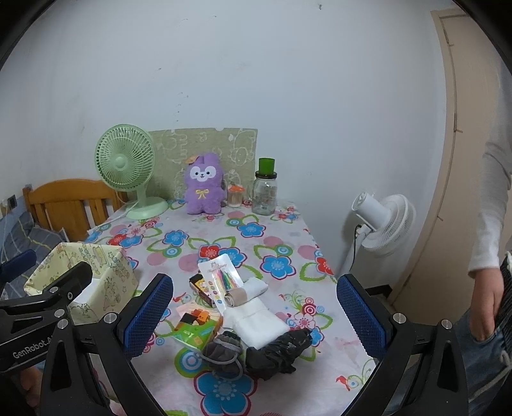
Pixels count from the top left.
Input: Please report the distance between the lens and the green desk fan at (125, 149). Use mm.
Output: Roughly 460 mm
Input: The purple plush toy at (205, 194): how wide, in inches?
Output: Roughly 4.9 in
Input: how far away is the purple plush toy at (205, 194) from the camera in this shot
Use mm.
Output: Roughly 633 mm
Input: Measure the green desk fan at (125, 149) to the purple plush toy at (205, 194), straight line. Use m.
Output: Roughly 0.302 m
